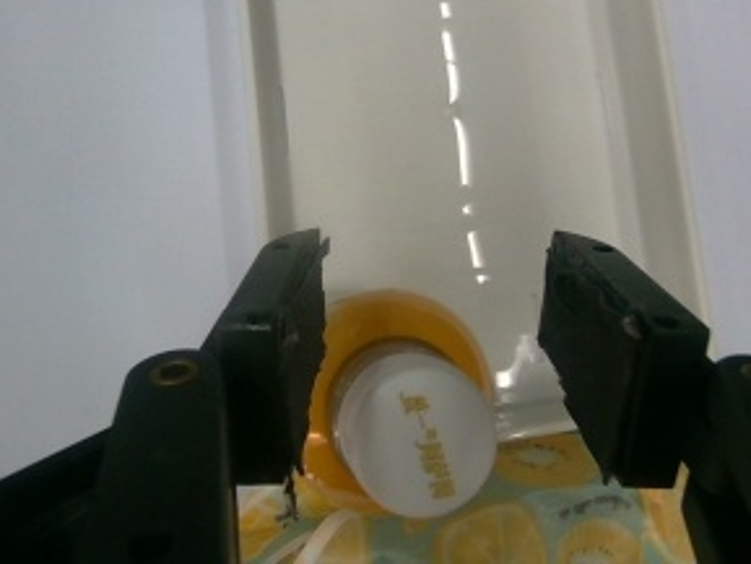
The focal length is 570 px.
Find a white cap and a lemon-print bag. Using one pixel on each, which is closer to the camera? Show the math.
White cap: pixel (414, 414), depth ≈ 13.9 cm
Lemon-print bag: pixel (547, 515), depth ≈ 21.4 cm
Depths: 13.9 < 21.4
Closer: white cap
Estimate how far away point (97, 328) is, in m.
0.26
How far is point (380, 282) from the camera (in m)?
0.28
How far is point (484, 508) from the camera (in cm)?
20.8
